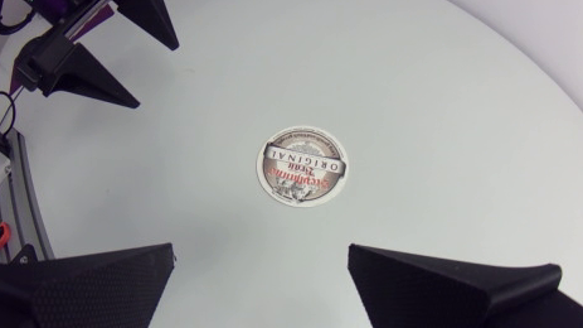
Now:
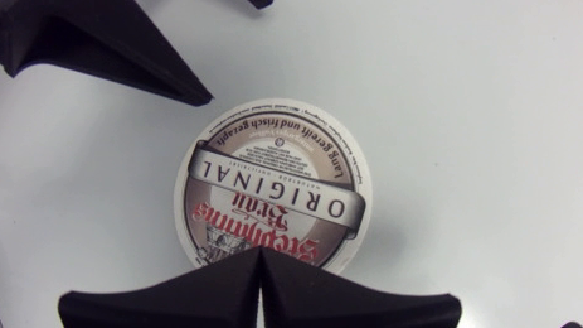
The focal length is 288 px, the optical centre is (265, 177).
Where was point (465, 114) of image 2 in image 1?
[386, 130]
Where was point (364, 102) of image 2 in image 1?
[341, 127]
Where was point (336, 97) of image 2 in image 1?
[329, 125]
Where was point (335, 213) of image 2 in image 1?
[334, 169]
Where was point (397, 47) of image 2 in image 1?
[355, 104]
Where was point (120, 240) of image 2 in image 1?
[221, 190]
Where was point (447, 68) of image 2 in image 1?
[378, 112]
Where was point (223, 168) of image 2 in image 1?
[282, 153]
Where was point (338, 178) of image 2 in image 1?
[333, 155]
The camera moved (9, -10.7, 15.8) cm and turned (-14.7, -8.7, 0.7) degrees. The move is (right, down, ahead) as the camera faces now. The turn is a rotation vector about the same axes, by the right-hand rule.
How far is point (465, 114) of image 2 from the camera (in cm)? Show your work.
In image 1: (386, 130)
Lens distortion: too large to triangulate
Depth by eye ≈ 12.5 cm
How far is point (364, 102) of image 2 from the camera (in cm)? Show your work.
In image 1: (341, 127)
Lens distortion: too large to triangulate
Depth by eye ≈ 14.0 cm
